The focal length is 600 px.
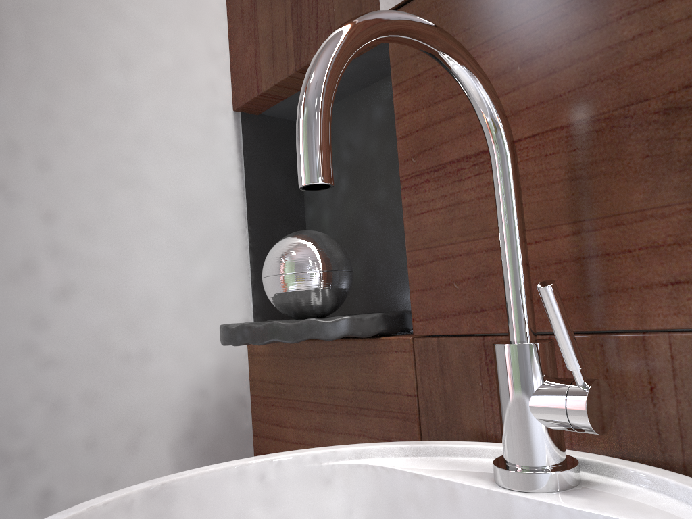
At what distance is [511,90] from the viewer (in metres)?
0.48

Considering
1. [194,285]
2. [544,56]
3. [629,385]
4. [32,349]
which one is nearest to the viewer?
[629,385]

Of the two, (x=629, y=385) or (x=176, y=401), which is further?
(x=176, y=401)

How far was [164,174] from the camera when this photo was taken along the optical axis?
764 mm

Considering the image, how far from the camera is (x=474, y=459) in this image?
0.48 metres

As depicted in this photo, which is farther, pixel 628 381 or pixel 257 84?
pixel 257 84

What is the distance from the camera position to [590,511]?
1.14 feet

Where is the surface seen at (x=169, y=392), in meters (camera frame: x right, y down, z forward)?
(-0.22, 0.16, 0.74)

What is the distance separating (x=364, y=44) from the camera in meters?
0.35

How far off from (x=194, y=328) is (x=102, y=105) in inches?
11.6

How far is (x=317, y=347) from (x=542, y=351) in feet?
1.09

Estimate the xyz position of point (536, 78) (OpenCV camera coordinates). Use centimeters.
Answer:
(15, -14, 47)

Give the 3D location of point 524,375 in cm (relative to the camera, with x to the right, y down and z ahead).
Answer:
(12, 8, 40)

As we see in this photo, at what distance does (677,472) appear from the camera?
1.27 feet

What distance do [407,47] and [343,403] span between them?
1.22ft

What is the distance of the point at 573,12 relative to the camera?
0.44 metres

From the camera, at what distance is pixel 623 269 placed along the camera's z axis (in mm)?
413

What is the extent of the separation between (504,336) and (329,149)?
252mm

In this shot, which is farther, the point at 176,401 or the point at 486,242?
the point at 176,401

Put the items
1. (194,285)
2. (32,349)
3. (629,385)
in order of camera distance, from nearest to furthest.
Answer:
(629,385) < (32,349) < (194,285)

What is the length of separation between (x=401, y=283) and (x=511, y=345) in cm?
35

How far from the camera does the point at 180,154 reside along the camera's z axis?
0.78 m

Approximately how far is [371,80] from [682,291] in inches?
19.6
